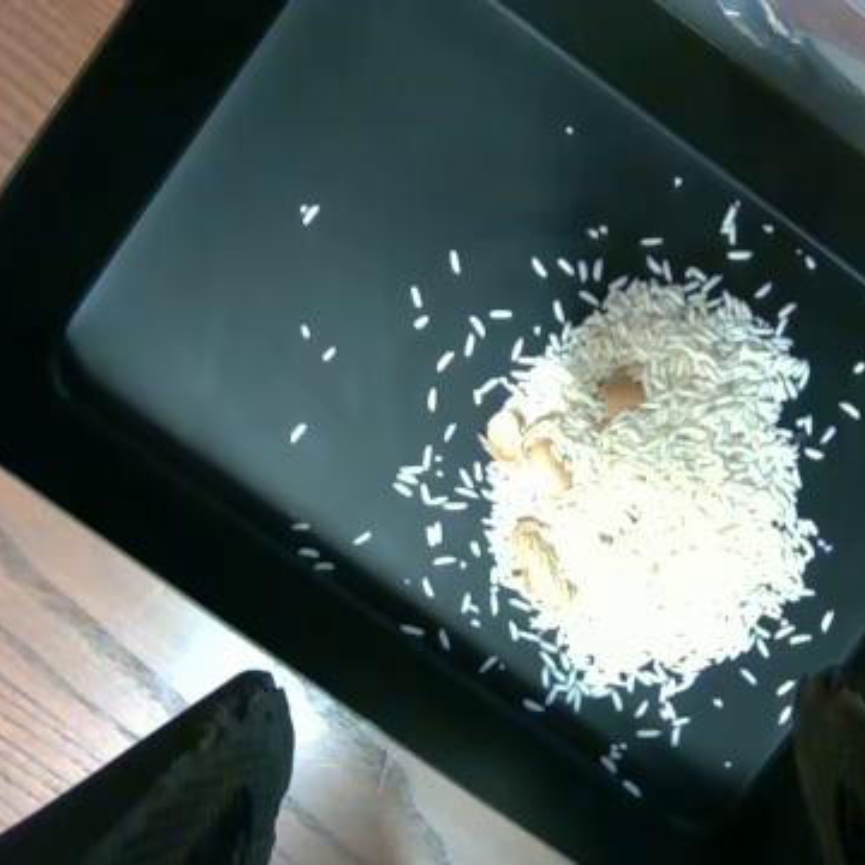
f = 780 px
The remaining forward travel before the fingers are even with the black tray at 404,104 is 7 inches.
Lining up the fingers on the black tray at 404,104 means moving them 1 inch to the left and 2 inches up.
